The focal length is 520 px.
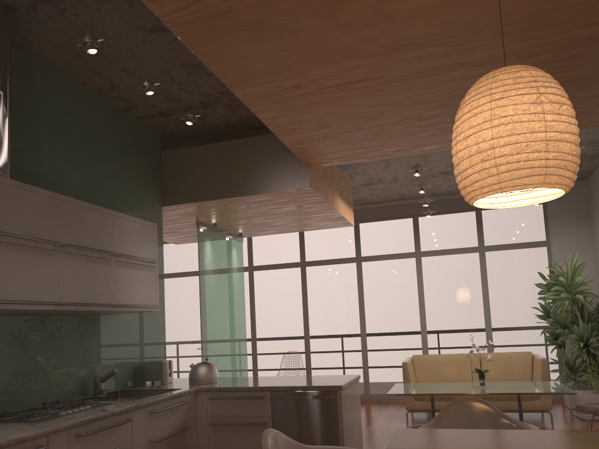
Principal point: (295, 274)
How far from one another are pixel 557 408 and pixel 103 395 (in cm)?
624

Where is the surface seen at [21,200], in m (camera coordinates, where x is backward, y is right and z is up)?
(-3.02, -1.60, 0.44)

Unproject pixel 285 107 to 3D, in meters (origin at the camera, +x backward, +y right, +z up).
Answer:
(-3.40, -0.07, 1.10)

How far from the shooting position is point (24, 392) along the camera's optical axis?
134 inches

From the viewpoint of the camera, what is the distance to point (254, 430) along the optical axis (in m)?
4.01

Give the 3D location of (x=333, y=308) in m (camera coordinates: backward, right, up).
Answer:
(-9.14, 0.66, -0.61)

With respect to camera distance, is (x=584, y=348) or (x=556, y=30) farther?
(x=584, y=348)

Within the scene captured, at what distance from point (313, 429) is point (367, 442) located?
2189 millimetres

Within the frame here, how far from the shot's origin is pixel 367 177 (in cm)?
735

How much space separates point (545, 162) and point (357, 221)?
7.53 metres

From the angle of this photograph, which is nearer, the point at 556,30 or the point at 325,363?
the point at 556,30

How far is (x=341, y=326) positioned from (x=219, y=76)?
21.6 ft

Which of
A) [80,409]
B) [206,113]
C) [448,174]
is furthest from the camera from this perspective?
[448,174]

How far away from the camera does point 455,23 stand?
2525mm

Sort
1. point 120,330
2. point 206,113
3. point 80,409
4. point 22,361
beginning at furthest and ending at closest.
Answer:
1. point 206,113
2. point 120,330
3. point 22,361
4. point 80,409

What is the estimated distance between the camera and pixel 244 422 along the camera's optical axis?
4.00 metres

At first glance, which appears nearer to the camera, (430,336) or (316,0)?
(316,0)

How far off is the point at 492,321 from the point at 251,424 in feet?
18.4

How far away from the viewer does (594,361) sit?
21.9 feet

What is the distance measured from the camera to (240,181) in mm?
4996

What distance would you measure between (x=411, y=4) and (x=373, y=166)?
4.53 metres

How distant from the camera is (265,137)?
16.2 feet

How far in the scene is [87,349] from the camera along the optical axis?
402 centimetres
